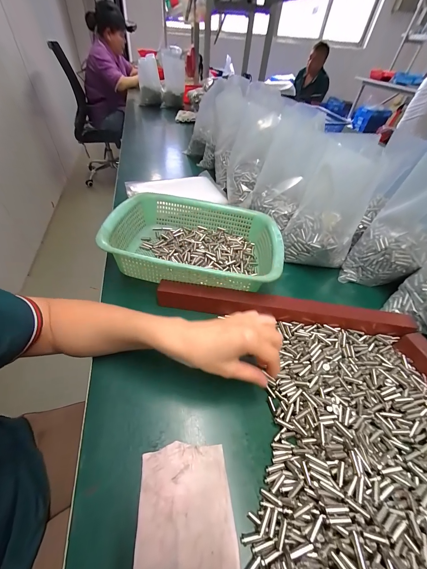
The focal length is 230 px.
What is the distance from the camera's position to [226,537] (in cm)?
20.6

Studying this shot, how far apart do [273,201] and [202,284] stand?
273 millimetres

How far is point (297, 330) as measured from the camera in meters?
0.363

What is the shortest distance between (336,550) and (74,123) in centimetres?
262.7

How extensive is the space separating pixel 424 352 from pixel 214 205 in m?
0.425

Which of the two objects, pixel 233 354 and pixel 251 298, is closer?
pixel 233 354

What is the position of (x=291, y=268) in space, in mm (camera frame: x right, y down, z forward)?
(165, -35, 497)

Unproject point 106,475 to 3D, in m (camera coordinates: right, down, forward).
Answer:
(-0.106, 0.189, 0.228)

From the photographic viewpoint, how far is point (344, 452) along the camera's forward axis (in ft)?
0.804

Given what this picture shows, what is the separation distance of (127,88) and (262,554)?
232.2 cm

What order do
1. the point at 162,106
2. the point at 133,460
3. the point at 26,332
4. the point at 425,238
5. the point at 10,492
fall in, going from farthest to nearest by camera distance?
the point at 162,106 → the point at 425,238 → the point at 10,492 → the point at 26,332 → the point at 133,460

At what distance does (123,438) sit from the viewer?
0.251 meters

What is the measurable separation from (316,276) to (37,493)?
0.593m

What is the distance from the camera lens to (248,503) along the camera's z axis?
0.228 metres

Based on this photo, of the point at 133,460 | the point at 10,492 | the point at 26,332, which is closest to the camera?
the point at 133,460

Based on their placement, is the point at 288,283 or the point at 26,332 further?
the point at 288,283

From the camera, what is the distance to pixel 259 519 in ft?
0.708

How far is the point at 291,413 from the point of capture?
0.900ft

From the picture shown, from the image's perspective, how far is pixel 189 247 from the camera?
0.440 meters

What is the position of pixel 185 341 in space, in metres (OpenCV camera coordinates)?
(-0.029, 0.059, 0.243)

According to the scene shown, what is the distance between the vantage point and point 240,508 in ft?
0.738

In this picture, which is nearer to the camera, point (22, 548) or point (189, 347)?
point (189, 347)

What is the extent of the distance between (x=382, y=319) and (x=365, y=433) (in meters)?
0.177
